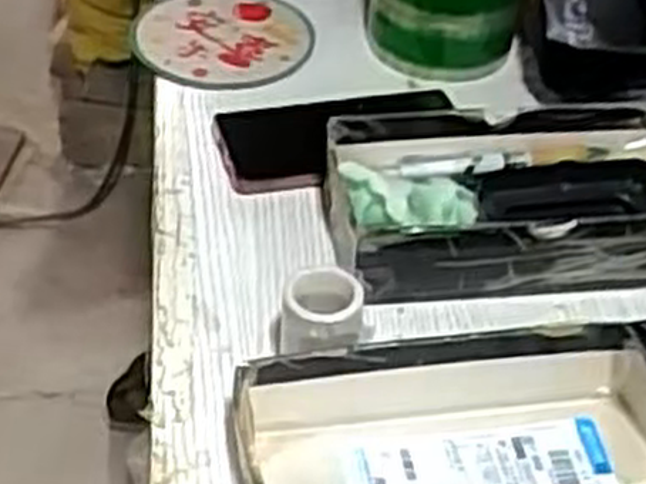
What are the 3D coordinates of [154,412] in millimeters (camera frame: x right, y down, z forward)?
(-88, 89, 588)

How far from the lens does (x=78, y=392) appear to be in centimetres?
160.7

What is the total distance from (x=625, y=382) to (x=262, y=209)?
25.0 cm

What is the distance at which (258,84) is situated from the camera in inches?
32.26

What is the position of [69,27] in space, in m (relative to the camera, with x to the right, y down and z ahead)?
(-0.445, -0.374, 2.004)

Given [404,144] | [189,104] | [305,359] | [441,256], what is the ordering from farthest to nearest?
1. [189,104]
2. [404,144]
3. [441,256]
4. [305,359]

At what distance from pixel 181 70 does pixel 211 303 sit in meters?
0.24

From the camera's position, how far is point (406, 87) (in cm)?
83.1

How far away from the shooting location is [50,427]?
5.172ft

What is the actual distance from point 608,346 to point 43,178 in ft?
5.18

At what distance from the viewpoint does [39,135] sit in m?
2.15

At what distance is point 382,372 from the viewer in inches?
22.52

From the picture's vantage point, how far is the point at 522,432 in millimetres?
590

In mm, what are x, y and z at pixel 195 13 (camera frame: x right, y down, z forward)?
(-98, -174, 879)

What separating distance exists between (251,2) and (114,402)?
84.5cm

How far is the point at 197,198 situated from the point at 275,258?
68 millimetres

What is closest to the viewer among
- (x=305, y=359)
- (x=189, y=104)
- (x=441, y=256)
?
(x=305, y=359)

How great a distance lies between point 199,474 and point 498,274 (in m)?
0.21

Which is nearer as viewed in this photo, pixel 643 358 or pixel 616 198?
pixel 643 358

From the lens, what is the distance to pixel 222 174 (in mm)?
733

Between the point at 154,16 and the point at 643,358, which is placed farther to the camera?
the point at 154,16

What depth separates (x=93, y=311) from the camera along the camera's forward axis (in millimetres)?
1780
